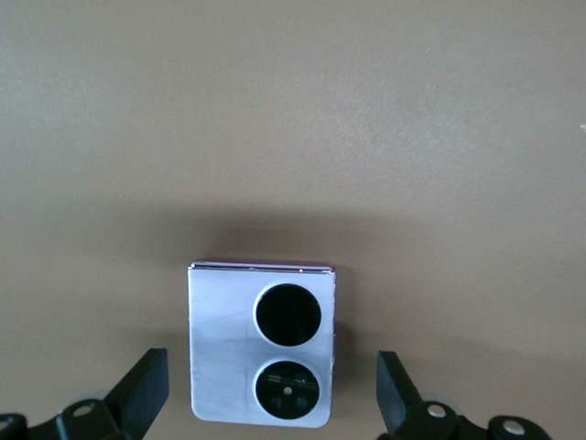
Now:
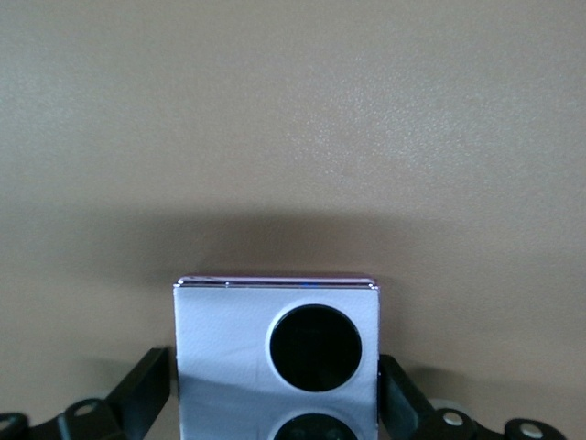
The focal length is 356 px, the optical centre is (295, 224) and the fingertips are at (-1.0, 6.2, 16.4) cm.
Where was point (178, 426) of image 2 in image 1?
[189, 369]
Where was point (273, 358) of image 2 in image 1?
[258, 321]
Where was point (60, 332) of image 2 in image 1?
[97, 303]
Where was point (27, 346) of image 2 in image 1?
[71, 314]
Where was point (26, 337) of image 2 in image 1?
[70, 307]
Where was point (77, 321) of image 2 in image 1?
[110, 295]
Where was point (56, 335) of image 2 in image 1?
[93, 306]
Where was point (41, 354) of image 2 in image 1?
[82, 320]
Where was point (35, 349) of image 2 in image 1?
[77, 317]
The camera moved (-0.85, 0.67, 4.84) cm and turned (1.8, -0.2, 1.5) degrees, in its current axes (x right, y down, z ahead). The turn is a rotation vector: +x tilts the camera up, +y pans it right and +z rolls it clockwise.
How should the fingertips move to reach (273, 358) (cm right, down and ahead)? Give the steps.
Match in image 1: (258, 321)
Lens distortion: small
Without the rotation = (258, 321) rotated by (-1.8, 0.2, -1.5) degrees = (262, 334)
Parallax in y = 334 - 358 = -24 px
Pixels from centre = 334 - 224 = 110 px
Depth = (focal length × move down - pixels from centre × move ahead) / parallax = (356 × 0.67 - 110 × 4.84) / (-24) = (238.52 - 532.4) / (-24) = -293.88 / (-24) = 12.2 cm
Right of the camera = (x - centre x) × depth / focal length = (273 - 295) × 12.2 / 356 = -0.8 cm
Down from the camera = (y - centre y) × depth / focal length = (358 - 224) × 12.2 / 356 = 4.6 cm
From the fingertips = (right, down, depth) - fingertips = (-0.8, 4.6, 12.2) - (-1.0, 6.2, 16.4) = (0.2, -1.6, -4.2) cm
If I closed now, would that point be between the fingertips? no
